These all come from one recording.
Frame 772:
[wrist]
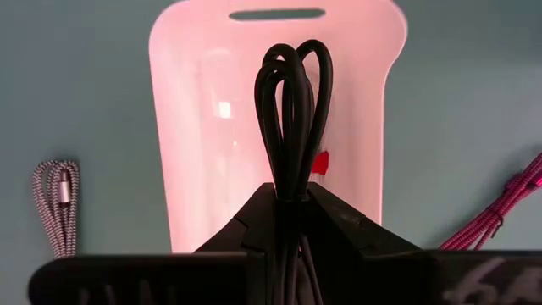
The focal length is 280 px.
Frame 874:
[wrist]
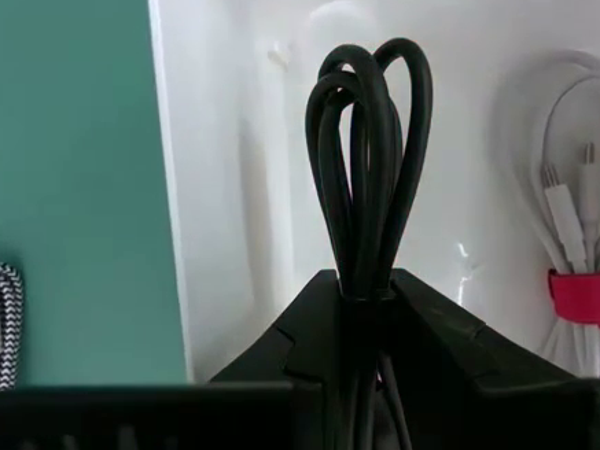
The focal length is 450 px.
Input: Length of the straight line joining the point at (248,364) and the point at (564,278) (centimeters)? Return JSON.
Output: {"value_cm": 11.3}
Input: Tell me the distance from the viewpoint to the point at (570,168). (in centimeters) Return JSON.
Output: {"value_cm": 13.4}
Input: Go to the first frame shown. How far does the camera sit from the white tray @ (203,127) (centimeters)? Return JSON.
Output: {"value_cm": 22.4}
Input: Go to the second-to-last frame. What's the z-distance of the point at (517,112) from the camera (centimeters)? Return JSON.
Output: {"value_cm": 24.0}
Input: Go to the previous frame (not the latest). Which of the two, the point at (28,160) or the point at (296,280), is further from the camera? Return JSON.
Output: {"value": "point at (28,160)"}
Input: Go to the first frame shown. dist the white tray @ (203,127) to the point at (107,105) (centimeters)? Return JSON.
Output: {"value_cm": 7.8}
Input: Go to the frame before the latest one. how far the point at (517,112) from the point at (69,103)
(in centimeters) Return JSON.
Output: {"value_cm": 37.8}
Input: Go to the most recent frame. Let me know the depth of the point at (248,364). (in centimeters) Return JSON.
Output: {"value_cm": 6.4}
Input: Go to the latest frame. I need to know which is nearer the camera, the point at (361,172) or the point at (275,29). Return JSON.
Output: {"value": "point at (361,172)"}
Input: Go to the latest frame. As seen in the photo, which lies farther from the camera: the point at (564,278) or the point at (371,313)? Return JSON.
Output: {"value": "point at (564,278)"}
